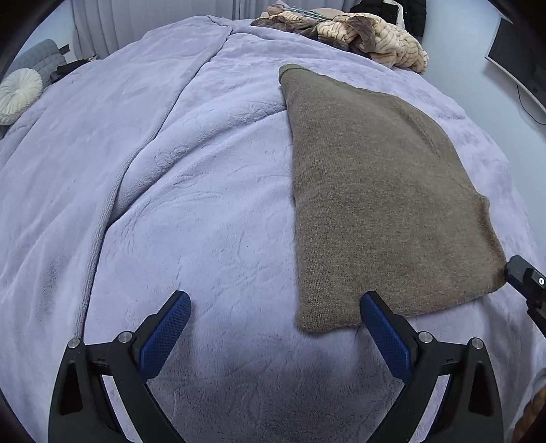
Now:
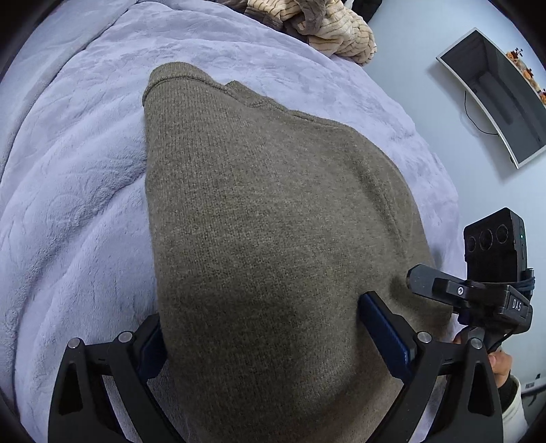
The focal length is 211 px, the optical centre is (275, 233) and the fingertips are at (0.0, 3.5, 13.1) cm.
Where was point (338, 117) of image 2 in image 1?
[388, 93]
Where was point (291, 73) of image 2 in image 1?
[358, 75]
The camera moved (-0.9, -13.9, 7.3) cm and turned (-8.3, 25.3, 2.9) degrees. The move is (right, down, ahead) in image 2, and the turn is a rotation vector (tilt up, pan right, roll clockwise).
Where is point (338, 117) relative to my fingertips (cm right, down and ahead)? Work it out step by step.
Match in image 1: (388, 93)
Lens distortion: too large to triangulate
Depth ≈ 21.0 cm
Right of the camera ≈ 7.2 cm
Down from the camera ≈ -13.4 cm
Offset = (right, down, depth) - fingertips = (7.2, -13.4, 21.0) - (0.0, 3.5, 13.1) = (7.2, -16.9, 7.9) cm
If I closed now, would that point be between the fingertips? no
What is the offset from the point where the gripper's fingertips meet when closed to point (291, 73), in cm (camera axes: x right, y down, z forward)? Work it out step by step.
Match in image 1: (358, 75)
Lens distortion: too large to triangulate
Depth ≈ 19.4 cm
Right of the camera ≈ 1.9 cm
Down from the camera ≈ -18.6 cm
Offset = (right, down, depth) - fingertips = (1.9, -18.6, 19.4) - (0.0, 3.5, 13.1) = (1.9, -22.1, 6.3) cm
If I closed now, would that point be between the fingertips? no
